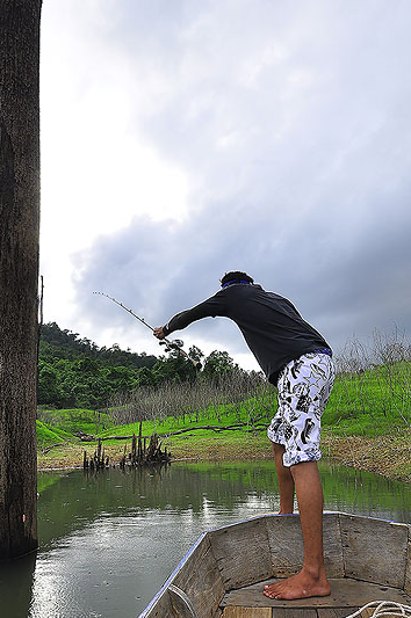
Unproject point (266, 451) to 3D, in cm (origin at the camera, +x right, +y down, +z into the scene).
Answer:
(248, 585, 2247)

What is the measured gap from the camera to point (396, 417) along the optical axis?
2929cm

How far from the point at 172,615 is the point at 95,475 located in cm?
1344

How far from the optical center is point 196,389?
152 ft

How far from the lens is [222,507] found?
8.67 meters

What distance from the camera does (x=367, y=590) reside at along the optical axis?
3.09 m

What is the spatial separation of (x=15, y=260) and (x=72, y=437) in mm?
33007

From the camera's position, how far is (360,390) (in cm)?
3737

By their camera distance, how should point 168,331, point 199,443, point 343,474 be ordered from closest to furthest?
point 168,331 < point 343,474 < point 199,443

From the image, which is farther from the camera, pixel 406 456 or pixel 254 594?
pixel 406 456

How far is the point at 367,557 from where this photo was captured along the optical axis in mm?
3388

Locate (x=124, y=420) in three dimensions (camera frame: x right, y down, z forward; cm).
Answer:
(-701, 974, 4779)

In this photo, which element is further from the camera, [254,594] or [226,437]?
[226,437]

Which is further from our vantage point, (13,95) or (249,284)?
(13,95)

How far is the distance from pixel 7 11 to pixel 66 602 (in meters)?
5.25

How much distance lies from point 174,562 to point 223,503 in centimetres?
414

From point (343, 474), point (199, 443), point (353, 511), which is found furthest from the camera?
point (199, 443)

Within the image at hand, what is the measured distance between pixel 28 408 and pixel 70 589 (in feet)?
5.31

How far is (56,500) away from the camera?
9.67 m

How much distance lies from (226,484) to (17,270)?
8.67 meters

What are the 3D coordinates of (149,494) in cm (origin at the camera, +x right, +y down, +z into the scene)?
(-111, 366, 1070)

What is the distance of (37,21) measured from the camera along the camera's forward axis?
18.5 ft

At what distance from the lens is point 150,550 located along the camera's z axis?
5.65m
